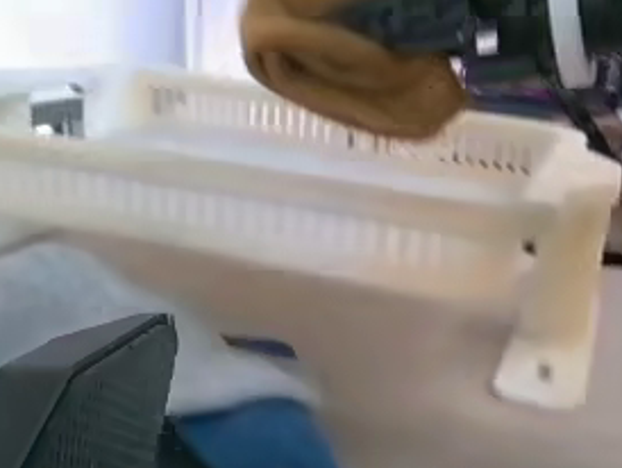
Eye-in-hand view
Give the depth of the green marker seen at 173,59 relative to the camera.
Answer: I don't see the green marker anywhere in the frame.
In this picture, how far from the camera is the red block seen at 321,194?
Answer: No red block in view, so I can't say.
how far away is the spot at 566,37 from the camera in this shot
Answer: Depth: 13 in.
Depth to the spot at 19,419, please.
Answer: I'd say 3 in.
Give me the range from the camera to the slotted basket wall seen at 234,178.
Answer: Its depth is about 15 in.
